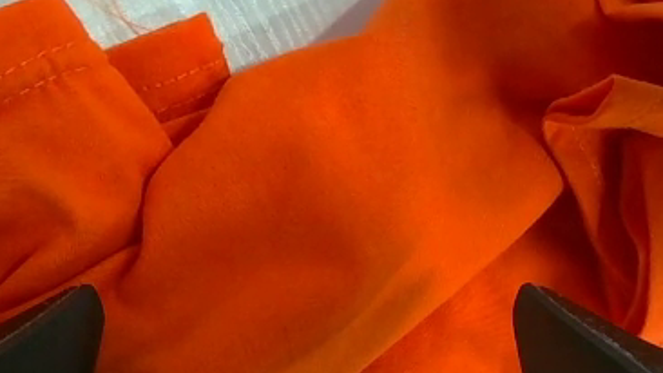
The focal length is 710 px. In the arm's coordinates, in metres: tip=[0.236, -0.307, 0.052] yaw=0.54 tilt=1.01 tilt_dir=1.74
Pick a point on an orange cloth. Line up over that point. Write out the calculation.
Orange cloth: at (310, 232)
Going straight down, the gripper lands at: (298, 302)
Gap right in the image ≈ 0.004 m
Gap up in the image ≈ 0.015 m
Image right, in the arm's axes = (cos(yaw), sin(yaw)) = (cos(0.54), sin(0.54)) = (0.858, 0.514)
Image up, in the arm's axes = (-sin(yaw), cos(yaw)) = (-0.514, 0.858)
Move = gap right * image right + gap up * image up = 0.004 * (0.858, 0.514) + 0.015 * (-0.514, 0.858) = (-0.004, 0.015) m
Goal = tip + move = (0.236, -0.307) + (-0.004, 0.015) = (0.232, -0.292) m
Length of the move = sqrt((-0.004)^2 + 0.015^2) = 0.016 m
Lined up already (within 0.02 m)? 0.016 < 0.02, so yes
